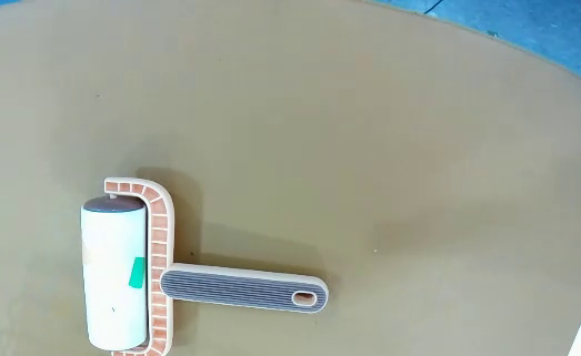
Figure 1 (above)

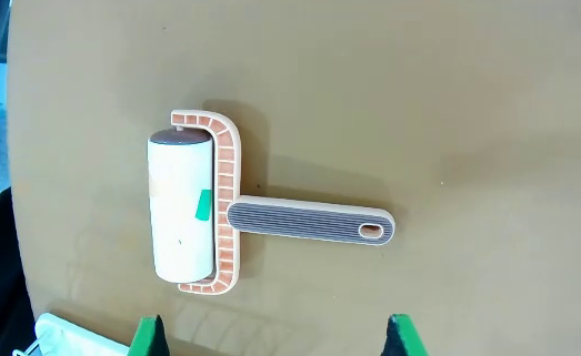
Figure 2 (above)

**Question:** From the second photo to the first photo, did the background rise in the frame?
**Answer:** No.

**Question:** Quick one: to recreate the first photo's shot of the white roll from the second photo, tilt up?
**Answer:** Yes.

